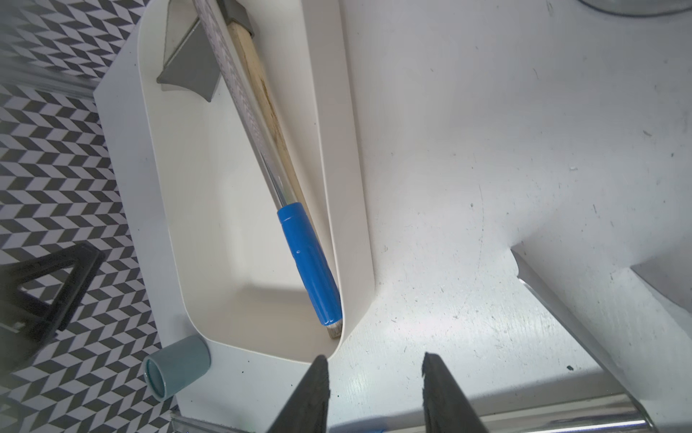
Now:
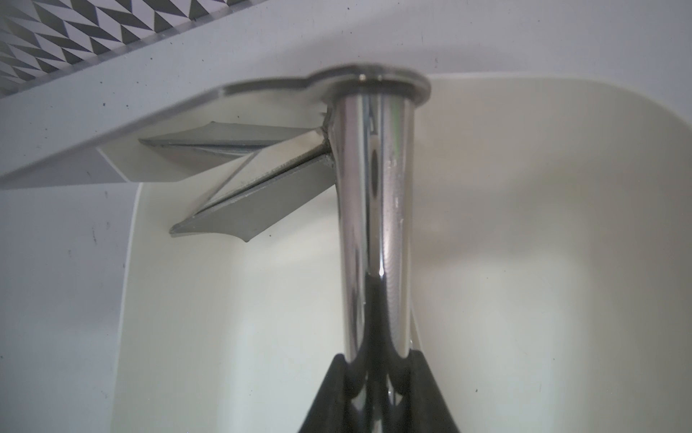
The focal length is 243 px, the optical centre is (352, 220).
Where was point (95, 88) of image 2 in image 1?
[120, 59]
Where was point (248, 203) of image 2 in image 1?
[169, 54]
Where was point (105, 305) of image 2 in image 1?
[158, 173]
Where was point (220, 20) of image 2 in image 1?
out of view
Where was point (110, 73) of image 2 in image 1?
[122, 45]
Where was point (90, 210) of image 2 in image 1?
[138, 128]
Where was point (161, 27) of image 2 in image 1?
out of view
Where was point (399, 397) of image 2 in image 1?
moved
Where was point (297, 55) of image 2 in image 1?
out of view
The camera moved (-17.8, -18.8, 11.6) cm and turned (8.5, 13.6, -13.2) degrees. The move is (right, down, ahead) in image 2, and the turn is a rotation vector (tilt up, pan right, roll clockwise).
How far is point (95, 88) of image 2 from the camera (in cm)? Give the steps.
Match in image 1: (120, 59)
Lens distortion: small, but non-square pixels can throw off triangulation
Depth by eye ≈ 28.7 cm
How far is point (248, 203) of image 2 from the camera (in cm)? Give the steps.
Match in image 1: (169, 54)
Lens distortion: small, but non-square pixels can throw off triangulation
Depth by eye ≈ 14.7 cm
